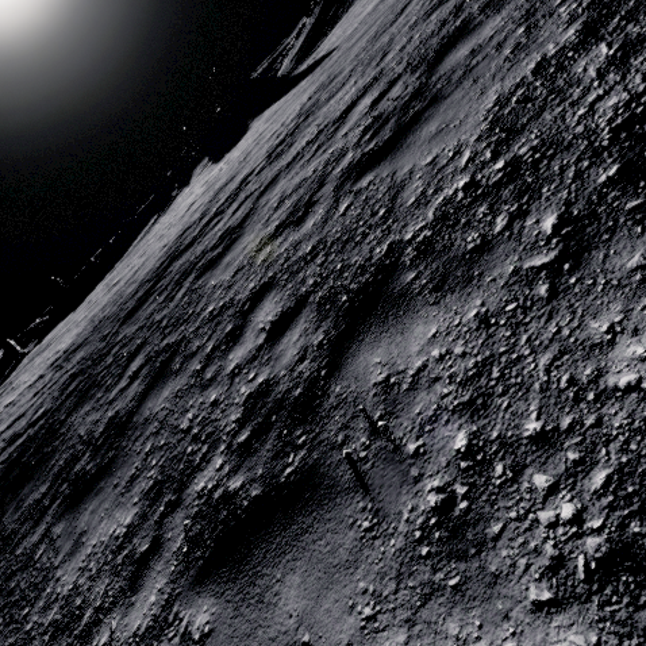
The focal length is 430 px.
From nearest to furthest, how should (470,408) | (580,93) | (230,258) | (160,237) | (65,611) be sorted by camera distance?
1. (470,408)
2. (580,93)
3. (65,611)
4. (230,258)
5. (160,237)

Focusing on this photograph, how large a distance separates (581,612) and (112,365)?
366 inches

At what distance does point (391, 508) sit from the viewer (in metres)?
2.11

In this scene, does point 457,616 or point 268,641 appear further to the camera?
point 268,641

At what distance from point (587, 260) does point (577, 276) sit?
3.9 inches

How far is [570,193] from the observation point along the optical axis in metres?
2.40

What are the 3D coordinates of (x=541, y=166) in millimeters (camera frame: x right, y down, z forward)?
(1396, -997, 2722)

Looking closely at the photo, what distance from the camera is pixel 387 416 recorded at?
2482 millimetres

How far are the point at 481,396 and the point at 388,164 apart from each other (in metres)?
3.23

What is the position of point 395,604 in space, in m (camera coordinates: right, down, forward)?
(0.31, 1.19, 1.82)

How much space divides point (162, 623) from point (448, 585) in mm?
2250

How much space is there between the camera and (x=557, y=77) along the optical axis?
3163mm

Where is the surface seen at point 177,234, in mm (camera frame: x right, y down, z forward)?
(-4579, -2807, 13869)

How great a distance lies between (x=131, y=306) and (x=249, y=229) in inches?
229

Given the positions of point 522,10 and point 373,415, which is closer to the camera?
point 373,415

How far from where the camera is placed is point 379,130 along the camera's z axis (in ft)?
18.0

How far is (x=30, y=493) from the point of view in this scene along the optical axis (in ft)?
25.9

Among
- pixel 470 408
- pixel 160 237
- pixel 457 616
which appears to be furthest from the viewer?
pixel 160 237

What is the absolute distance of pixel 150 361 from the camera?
23.2 feet

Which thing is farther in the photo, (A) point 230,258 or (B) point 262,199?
(B) point 262,199

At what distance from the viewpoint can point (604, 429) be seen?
159 centimetres

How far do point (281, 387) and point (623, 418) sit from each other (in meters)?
2.49

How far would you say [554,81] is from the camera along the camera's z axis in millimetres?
3157
